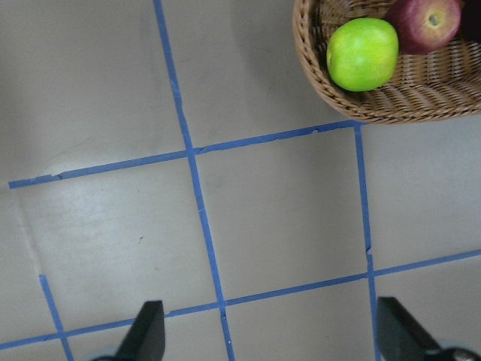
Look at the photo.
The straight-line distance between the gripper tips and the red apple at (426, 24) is 38.5 centimetres.
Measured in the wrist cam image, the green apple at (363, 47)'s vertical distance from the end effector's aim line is 17.9 centimetres up.
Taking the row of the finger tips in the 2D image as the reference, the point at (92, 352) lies below it.
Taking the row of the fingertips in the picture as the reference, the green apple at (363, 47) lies above it.
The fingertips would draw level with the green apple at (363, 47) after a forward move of 24.8 centimetres.
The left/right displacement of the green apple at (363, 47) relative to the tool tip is 12.2 centimetres to the right.
